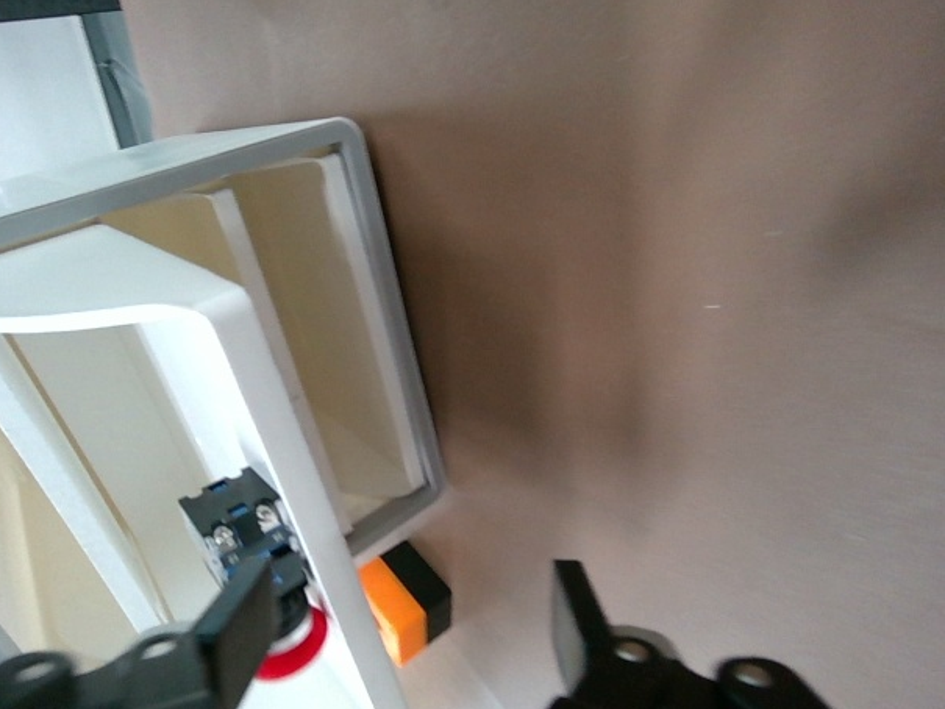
<question>Camera view: the pulled-out white tray drawer seen at (369, 306) left or right of the gripper?</question>
<answer>left</answer>
<question>How far ahead along the tool axis is the pulled-out white tray drawer seen at (369, 306) from the TCP? No need to be exact. Write numbers in words.</question>
<answer>twenty-four centimetres</answer>
<question>Where does the pulled-out white tray drawer seen at (369, 306) lie vertically with respect to the gripper's line of approach, according to the wrist camera? No need to be exact. Write numbers in words.</question>
<answer>up: nine centimetres</answer>
